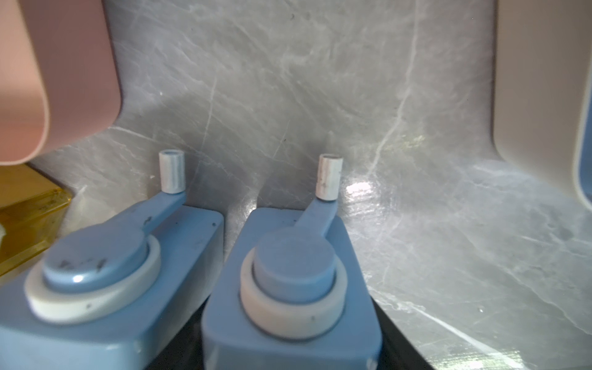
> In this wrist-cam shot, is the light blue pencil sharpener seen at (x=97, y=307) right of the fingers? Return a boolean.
False
